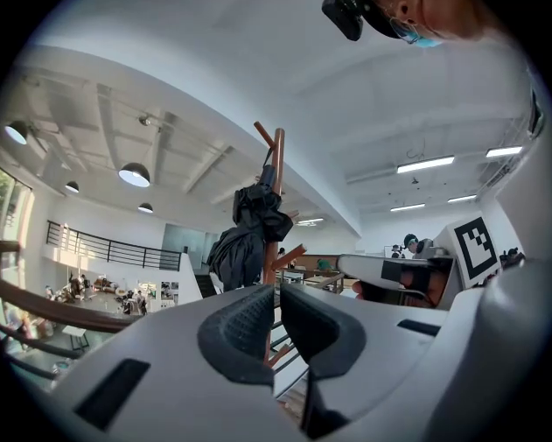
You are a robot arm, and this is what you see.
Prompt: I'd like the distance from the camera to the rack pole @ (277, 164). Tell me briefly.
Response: Close to 0.34m.

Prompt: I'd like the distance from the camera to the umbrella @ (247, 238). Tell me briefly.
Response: Close to 0.22m.

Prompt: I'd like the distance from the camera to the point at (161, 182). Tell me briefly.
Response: Close to 4.29m.

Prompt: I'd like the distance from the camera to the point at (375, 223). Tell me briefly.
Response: Close to 4.88m.

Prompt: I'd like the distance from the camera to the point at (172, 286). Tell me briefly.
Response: Close to 4.69m.

